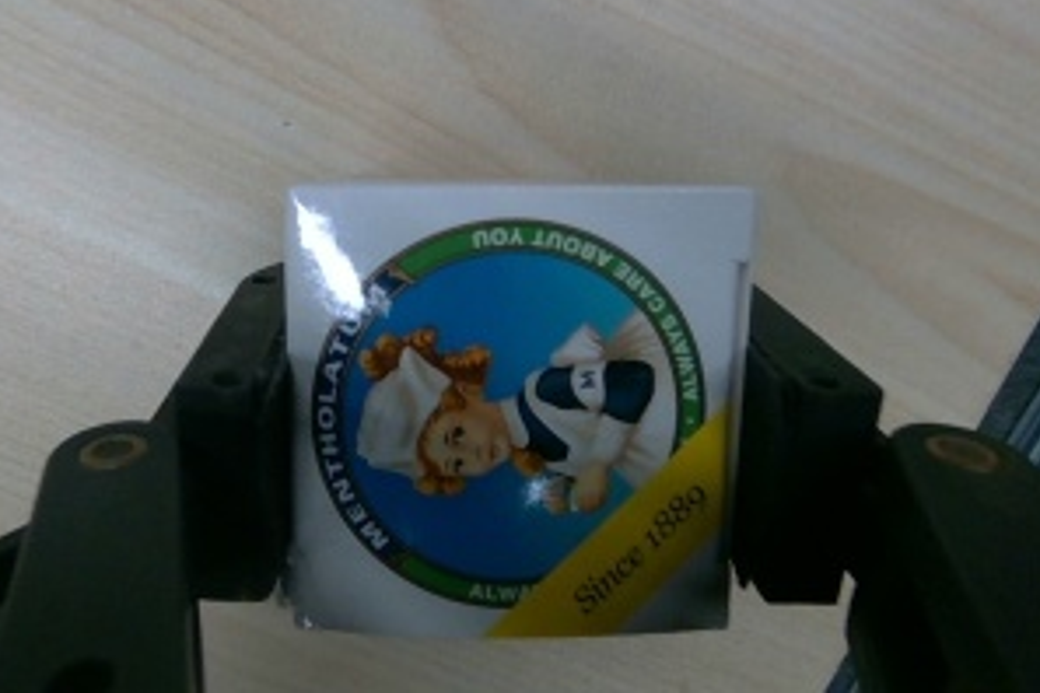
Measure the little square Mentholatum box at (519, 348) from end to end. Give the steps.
Actual size ≈ 4.6 cm
Edges: (516, 636), (522, 188)
Size in pixels = √((522 − 516)² + (636 − 188)²) = 448 px
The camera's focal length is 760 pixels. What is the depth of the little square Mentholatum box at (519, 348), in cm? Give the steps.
Distance = focal length × actual size ÷ size in pixels = 760 × 4.6 ÷ 448 = 7.8 cm
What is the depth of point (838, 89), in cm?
13.4
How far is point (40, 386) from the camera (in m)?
0.137
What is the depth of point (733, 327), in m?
0.077
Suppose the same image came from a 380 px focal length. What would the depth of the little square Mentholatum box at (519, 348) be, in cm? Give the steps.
Distance = focal length × actual size ÷ size in pixels = 380 × 4.6 ÷ 448 = 3.9 cm
